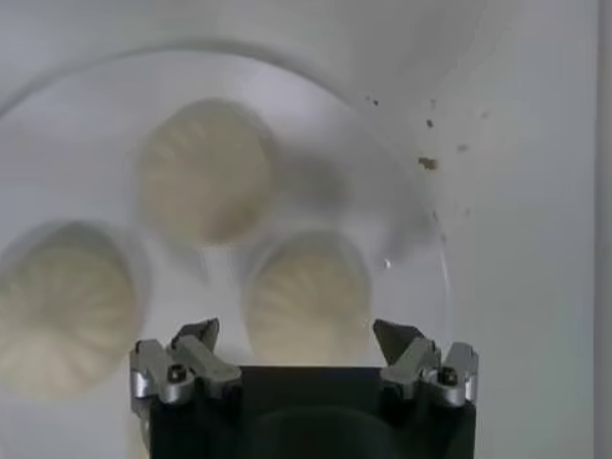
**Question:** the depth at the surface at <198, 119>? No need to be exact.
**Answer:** about 0.25 metres

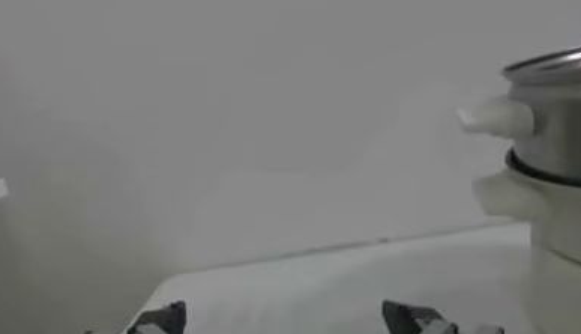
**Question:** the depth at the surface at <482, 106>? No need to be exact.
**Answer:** about 0.37 metres

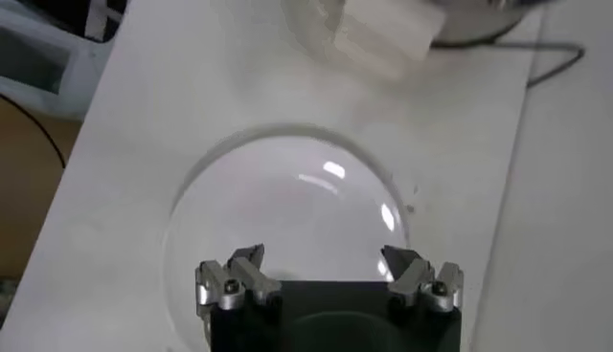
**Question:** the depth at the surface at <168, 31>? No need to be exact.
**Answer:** about 0.40 metres

